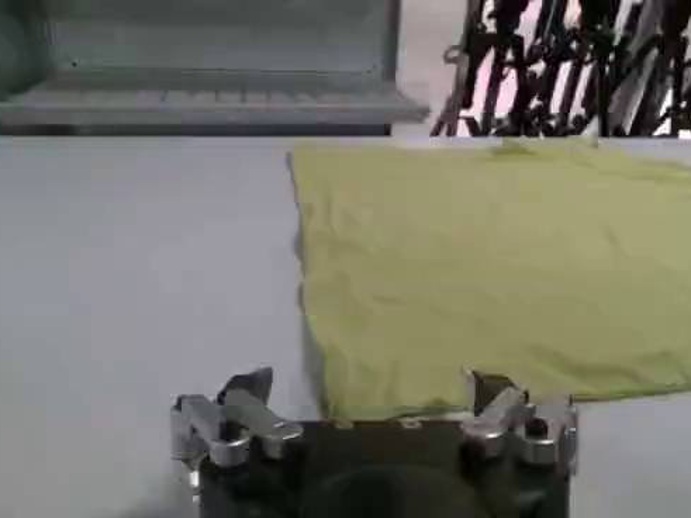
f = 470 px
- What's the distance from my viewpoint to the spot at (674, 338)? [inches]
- roughly 11.5 in
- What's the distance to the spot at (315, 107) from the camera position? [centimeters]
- roughly 103.6 cm
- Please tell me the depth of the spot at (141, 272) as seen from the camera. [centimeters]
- roughly 31.6 cm
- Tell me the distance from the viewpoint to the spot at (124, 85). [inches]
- roughly 43.0 in
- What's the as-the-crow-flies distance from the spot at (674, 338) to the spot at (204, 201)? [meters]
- roughly 0.373 m
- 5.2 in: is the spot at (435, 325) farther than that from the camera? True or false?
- true
